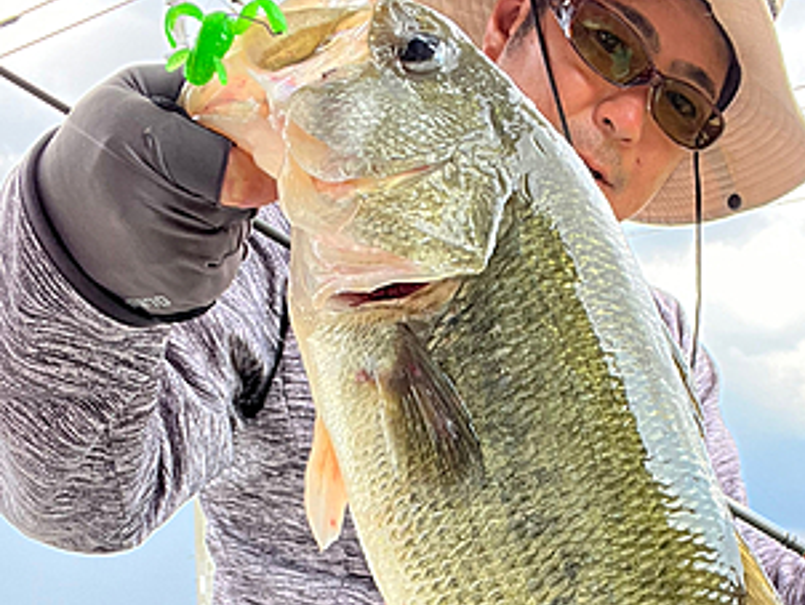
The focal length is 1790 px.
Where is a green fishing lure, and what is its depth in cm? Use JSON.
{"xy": [217, 35], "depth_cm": 69.6}
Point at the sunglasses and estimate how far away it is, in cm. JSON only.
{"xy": [630, 65], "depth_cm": 106.2}
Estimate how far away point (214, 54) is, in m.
0.70
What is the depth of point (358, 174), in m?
0.72
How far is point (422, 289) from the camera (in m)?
0.73
